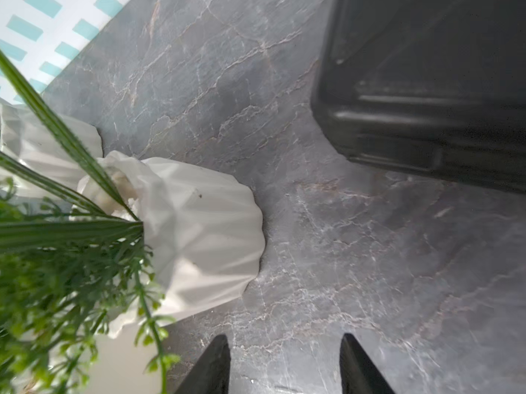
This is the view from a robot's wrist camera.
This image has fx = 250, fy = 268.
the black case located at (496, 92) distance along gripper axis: 0.7 cm
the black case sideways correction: Right 5.3 cm
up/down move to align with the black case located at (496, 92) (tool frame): Up 8.5 cm
